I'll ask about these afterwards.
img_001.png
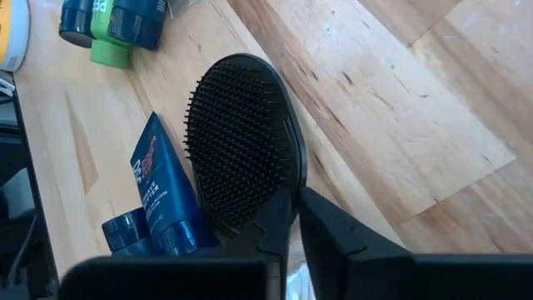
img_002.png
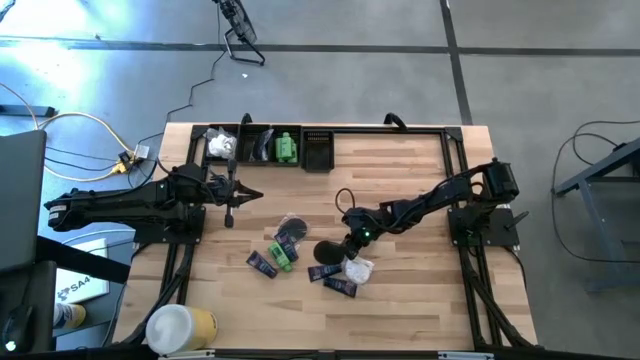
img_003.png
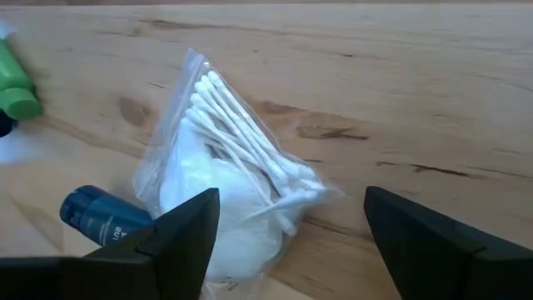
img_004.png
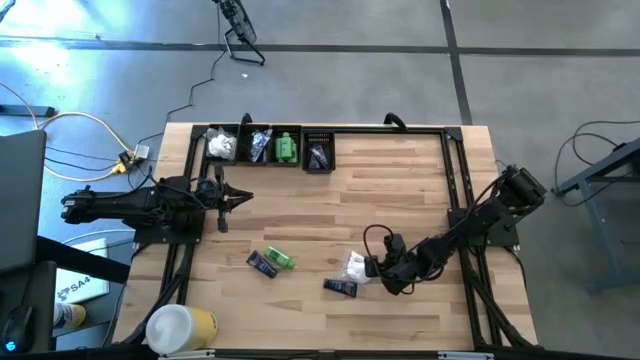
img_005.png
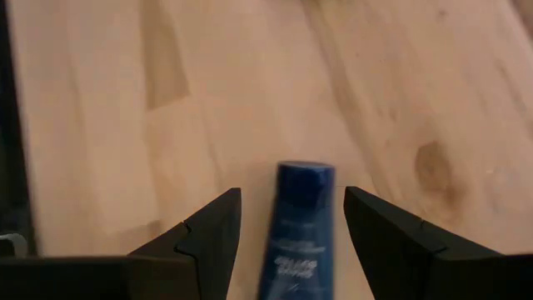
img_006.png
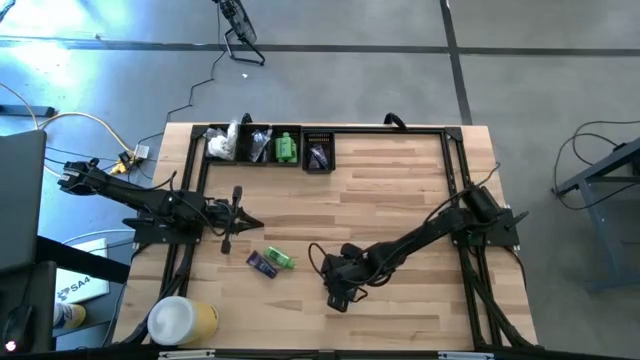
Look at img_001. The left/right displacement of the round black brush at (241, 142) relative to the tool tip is 1.0 in to the left.
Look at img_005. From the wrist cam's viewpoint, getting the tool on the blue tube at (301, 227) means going down.
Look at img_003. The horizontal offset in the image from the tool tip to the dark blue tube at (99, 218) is 4.5 in to the left.
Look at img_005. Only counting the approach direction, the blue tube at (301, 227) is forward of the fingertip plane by 0.3 in.
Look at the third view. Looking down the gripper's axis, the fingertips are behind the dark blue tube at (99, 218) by 1.6 in.
